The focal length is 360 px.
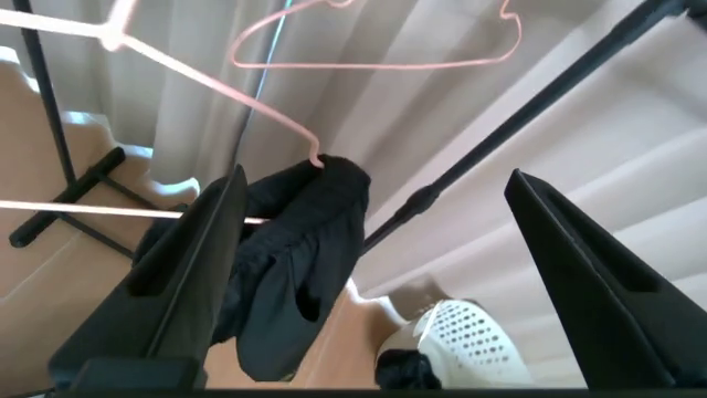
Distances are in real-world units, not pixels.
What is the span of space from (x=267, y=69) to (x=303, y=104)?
108 mm

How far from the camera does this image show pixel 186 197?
1185mm

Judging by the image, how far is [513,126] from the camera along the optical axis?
1.384 ft

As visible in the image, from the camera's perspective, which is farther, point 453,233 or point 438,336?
point 438,336

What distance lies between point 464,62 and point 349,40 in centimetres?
21.8

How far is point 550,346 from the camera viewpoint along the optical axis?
1048 mm

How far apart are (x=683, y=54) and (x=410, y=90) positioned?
0.413 meters

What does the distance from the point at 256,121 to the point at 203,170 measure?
317mm

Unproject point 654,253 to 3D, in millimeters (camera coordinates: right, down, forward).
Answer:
(600, 108, 707)

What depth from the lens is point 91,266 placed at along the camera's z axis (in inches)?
38.07

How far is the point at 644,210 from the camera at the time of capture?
2.159 feet

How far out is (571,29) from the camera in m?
0.549

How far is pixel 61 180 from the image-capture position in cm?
102.4

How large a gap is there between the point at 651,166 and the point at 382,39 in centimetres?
51.9

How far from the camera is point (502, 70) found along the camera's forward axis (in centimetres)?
63.0

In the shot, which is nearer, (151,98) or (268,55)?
(268,55)

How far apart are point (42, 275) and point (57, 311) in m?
0.102

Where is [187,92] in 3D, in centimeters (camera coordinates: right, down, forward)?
(-41.6, -27.0, 90.3)

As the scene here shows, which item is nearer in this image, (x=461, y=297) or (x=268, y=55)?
(x=268, y=55)

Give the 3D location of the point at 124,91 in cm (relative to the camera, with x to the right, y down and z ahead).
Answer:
(-59.4, -28.1, 92.9)

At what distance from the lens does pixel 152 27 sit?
2.531 feet
